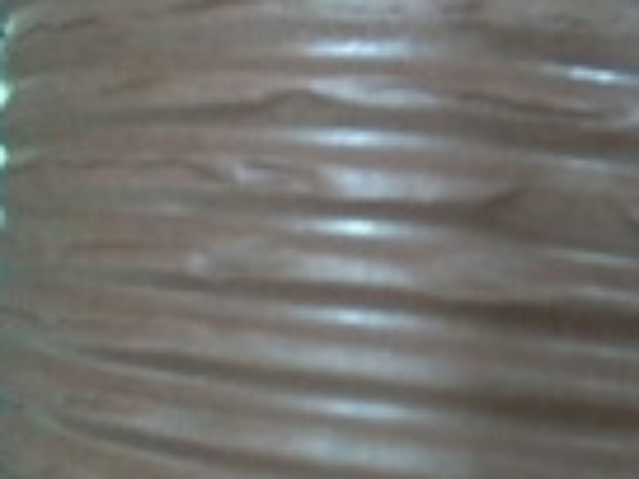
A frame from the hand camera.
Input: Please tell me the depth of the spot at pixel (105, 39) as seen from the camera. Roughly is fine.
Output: 6 centimetres
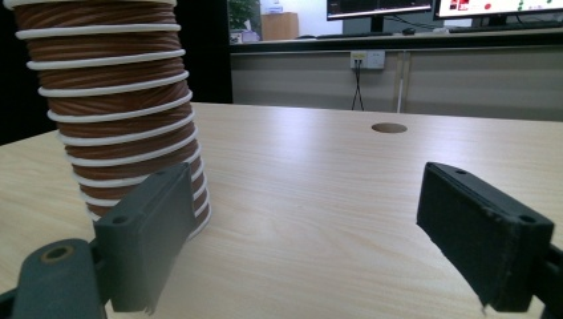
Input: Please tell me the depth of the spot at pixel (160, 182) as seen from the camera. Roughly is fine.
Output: 8 centimetres
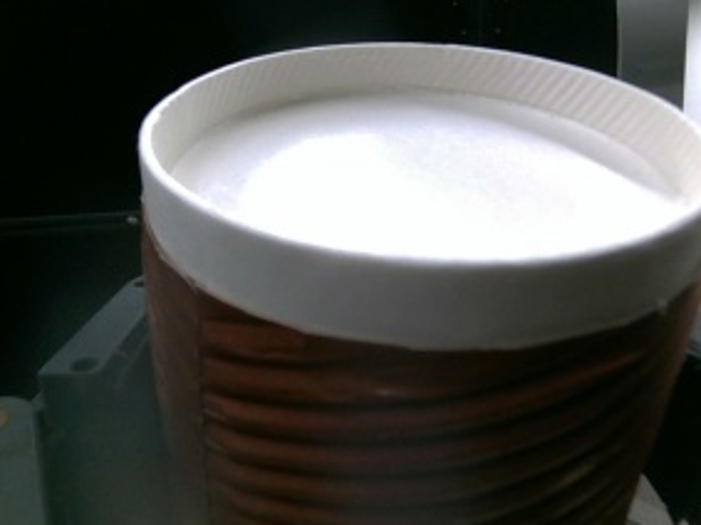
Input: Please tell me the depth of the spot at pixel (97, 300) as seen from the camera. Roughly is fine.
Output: 122 centimetres
